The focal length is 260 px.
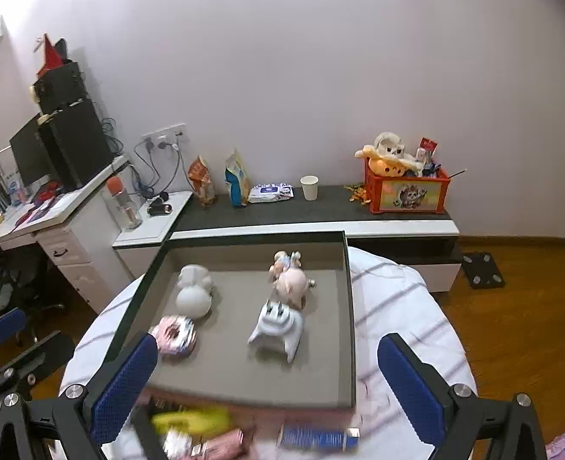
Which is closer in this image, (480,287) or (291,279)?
(291,279)

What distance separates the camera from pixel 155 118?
1.07 m

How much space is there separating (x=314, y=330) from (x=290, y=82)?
0.98 m

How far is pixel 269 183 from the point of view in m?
1.25

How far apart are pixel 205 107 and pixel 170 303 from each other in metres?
0.95

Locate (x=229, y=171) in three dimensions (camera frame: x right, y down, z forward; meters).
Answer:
(-0.214, -0.241, 1.046)

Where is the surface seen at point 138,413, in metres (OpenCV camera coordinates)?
(-0.160, 0.200, 0.208)

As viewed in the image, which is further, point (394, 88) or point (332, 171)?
point (332, 171)

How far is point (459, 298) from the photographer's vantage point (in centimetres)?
105.9

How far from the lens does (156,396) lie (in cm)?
22.6

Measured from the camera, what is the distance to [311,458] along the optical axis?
0.18m

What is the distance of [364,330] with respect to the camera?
0.29 meters

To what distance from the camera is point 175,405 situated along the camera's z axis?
0.23 meters

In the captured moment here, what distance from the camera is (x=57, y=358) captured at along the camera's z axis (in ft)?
0.29

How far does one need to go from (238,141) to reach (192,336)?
39.26 inches

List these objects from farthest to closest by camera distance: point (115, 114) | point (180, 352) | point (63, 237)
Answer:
point (115, 114), point (63, 237), point (180, 352)

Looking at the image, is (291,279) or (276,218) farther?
(276,218)

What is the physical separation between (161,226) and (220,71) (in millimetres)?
712

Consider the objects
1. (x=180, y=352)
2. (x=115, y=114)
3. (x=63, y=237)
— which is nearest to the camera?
(x=180, y=352)

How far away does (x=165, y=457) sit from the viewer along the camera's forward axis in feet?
0.55

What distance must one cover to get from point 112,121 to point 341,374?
4.688ft

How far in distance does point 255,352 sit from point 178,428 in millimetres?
129

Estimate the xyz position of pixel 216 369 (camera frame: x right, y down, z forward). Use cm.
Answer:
(-7.7, 16.3, 27.1)
